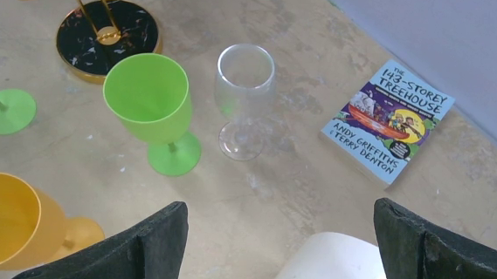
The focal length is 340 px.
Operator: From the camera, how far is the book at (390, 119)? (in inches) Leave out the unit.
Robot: 21.2
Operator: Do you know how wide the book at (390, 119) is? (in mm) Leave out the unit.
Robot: 128
